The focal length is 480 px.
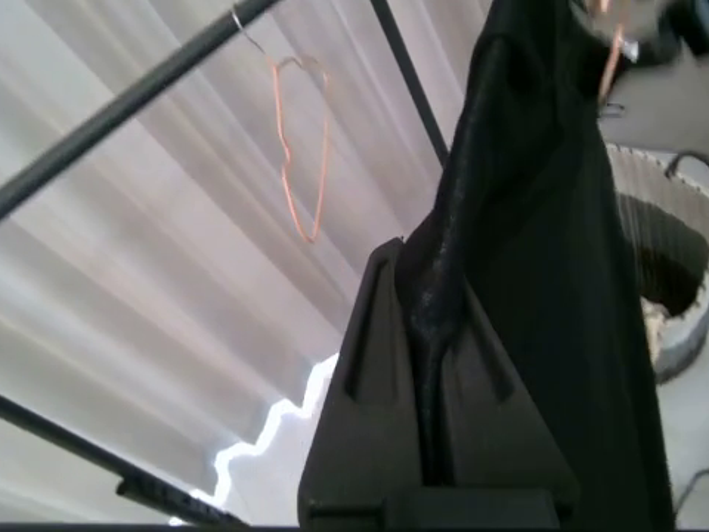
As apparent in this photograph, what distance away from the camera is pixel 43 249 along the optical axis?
1107 millimetres

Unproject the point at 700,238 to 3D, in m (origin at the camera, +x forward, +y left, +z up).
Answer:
(1.009, -0.749, 0.059)

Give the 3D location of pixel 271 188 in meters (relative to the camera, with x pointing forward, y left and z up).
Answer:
(1.403, 0.242, 0.226)

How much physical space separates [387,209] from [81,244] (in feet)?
3.196

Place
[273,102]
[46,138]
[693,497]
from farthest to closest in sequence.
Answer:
[273,102], [46,138], [693,497]

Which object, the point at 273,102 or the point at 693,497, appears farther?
the point at 273,102

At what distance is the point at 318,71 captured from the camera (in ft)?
4.327

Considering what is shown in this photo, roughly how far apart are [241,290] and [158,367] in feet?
1.067

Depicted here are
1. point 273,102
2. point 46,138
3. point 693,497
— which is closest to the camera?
point 693,497

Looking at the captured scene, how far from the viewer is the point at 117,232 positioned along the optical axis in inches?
47.28

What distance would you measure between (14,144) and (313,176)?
0.744m

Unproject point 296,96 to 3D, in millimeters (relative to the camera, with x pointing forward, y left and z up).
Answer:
(1302, 157, 459)

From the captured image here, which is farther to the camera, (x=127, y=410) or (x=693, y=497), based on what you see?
(x=127, y=410)

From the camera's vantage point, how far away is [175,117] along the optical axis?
114.8 centimetres

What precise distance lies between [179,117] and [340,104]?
469mm

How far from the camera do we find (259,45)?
1.169 meters

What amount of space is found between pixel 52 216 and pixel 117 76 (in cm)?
35.0

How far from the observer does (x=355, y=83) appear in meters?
1.405

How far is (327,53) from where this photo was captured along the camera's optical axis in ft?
4.332

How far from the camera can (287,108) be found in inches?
51.39

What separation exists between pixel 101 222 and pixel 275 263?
1.708 ft

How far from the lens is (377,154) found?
1590 mm

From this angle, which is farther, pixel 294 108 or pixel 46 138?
pixel 294 108
